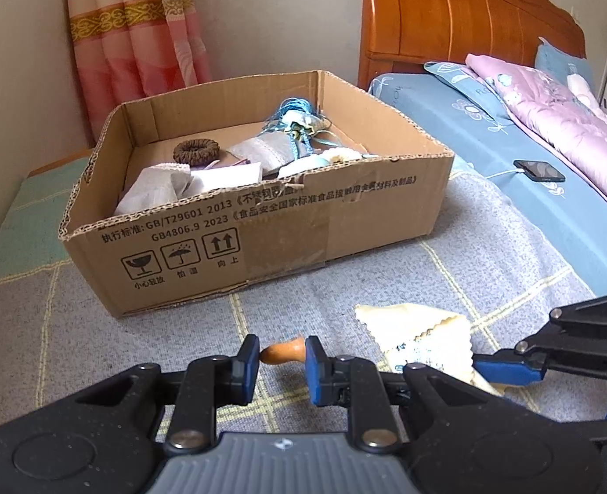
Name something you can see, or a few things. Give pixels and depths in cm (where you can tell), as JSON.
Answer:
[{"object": "phone", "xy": [539, 170], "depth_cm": 60.1}, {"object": "brown scrunchie", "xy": [195, 150], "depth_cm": 30.7}, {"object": "wooden headboard", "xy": [453, 18], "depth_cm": 96.1}, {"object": "pink quilt", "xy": [559, 106]}, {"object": "open cardboard box", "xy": [269, 216], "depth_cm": 17.9}, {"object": "blue sheet", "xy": [506, 145], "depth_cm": 68.3}]

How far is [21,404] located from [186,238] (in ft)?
0.54

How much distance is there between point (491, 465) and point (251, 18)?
1251 millimetres

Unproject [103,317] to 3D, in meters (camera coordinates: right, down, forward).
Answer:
(-0.136, 0.047, 0.189)

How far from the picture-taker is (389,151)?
27.8cm

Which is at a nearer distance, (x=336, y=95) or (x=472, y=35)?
(x=336, y=95)

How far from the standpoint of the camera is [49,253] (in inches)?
9.06

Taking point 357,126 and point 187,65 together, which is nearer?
point 357,126

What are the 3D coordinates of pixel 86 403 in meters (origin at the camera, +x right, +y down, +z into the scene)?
(-0.057, 0.041, 0.065)

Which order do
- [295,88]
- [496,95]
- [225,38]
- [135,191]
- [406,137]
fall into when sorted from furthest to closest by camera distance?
[225,38] → [496,95] → [295,88] → [406,137] → [135,191]

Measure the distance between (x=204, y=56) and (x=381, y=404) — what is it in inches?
38.23

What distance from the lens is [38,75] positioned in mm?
373

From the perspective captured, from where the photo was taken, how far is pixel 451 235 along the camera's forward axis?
0.851 ft

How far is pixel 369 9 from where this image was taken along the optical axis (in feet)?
2.95

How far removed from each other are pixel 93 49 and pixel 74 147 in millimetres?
241

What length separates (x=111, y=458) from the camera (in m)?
0.04

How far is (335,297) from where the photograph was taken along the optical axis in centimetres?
21.1

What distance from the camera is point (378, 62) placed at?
40.00 inches
